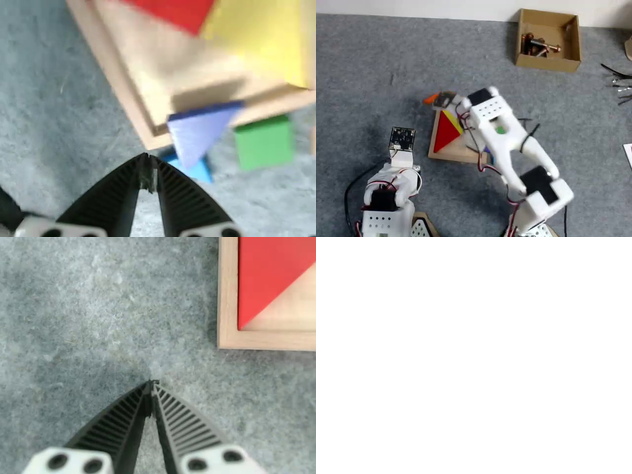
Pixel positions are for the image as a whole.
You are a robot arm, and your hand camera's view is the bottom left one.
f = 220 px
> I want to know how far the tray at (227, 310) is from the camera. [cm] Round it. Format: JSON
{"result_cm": 13}
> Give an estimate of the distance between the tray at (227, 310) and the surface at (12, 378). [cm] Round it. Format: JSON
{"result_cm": 14}
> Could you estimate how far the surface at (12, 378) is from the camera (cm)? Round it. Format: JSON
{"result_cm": 14}
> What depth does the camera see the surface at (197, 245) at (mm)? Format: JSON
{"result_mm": 141}
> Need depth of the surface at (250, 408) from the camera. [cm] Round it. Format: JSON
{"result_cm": 13}
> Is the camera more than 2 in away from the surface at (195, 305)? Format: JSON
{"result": true}
